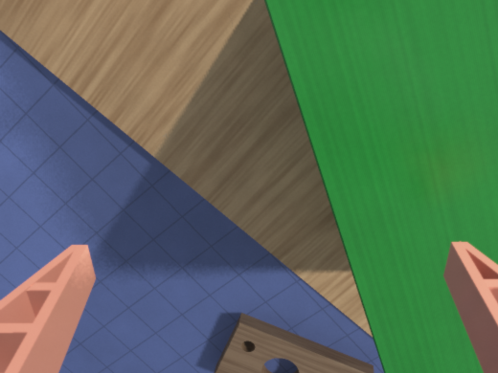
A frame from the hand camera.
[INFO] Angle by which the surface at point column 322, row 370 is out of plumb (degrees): 90
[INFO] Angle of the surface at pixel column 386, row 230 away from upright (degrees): 90
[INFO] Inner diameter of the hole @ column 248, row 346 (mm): 7
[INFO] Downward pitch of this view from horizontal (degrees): 66
